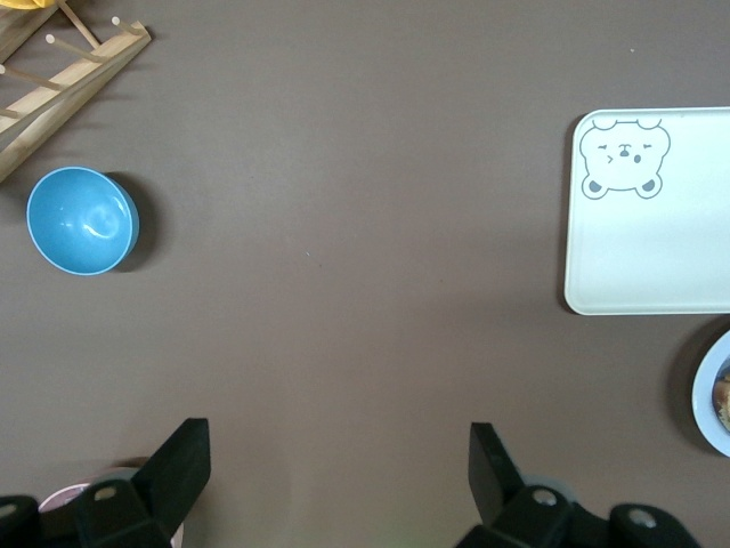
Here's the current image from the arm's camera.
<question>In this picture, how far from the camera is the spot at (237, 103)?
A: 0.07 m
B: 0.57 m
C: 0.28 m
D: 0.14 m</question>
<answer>B: 0.57 m</answer>
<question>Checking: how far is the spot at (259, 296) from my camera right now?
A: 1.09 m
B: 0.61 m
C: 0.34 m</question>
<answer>B: 0.61 m</answer>
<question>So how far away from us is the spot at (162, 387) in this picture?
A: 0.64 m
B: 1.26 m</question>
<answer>A: 0.64 m</answer>
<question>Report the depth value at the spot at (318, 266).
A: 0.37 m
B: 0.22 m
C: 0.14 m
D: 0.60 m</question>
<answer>D: 0.60 m</answer>
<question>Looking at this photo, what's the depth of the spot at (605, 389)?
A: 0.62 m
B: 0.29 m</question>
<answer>A: 0.62 m</answer>
